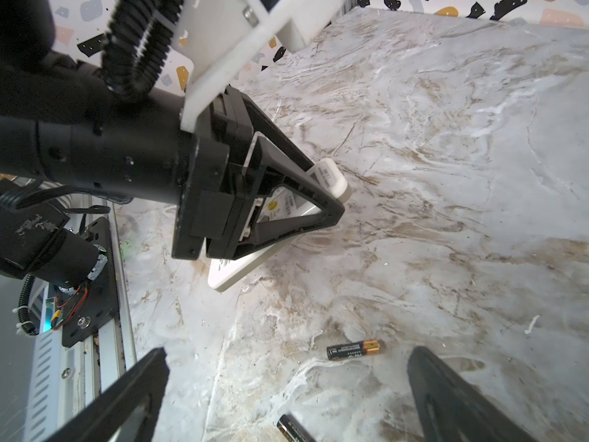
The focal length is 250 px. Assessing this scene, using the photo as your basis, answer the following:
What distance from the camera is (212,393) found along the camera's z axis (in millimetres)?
228

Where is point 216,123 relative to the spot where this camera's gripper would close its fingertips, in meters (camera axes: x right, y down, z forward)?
(-0.036, -0.095, 0.027)

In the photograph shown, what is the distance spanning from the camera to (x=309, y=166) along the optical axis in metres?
0.197

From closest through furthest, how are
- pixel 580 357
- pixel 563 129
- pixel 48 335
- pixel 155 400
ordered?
1. pixel 155 400
2. pixel 580 357
3. pixel 563 129
4. pixel 48 335

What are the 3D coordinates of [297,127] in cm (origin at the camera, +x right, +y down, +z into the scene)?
(0.5, -14.8, 42.0)

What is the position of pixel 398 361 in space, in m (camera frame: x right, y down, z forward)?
(0.083, 0.106, 0.203)

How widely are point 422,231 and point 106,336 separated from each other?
0.382m

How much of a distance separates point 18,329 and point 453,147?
62.4cm

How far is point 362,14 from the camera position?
0.600m

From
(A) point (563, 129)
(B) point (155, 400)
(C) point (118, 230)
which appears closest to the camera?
(B) point (155, 400)

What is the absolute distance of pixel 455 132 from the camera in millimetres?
318

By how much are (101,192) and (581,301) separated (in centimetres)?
32.8

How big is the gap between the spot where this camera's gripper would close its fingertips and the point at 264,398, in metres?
0.154

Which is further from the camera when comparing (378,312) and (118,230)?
(118,230)

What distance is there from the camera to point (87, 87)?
10.5 centimetres

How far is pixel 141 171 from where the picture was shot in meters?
0.117

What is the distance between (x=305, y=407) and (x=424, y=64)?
0.488 meters

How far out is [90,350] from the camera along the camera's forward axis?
0.293 meters

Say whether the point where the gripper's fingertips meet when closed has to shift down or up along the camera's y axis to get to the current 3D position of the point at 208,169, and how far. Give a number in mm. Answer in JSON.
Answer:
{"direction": "up", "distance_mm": 69}

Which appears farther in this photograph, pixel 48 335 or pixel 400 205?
pixel 48 335

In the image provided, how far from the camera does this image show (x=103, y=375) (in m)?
0.270

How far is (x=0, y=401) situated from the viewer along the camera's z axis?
28.5 cm

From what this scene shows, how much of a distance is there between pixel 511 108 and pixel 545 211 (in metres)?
0.151

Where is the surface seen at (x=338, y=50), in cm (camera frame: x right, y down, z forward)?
(9.3, -34.5, 53.3)

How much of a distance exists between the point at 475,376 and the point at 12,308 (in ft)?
1.950

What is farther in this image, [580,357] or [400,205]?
[400,205]

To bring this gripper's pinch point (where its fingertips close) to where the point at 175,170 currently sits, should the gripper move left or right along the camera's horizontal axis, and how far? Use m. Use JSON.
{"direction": "left", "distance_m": 0.056}
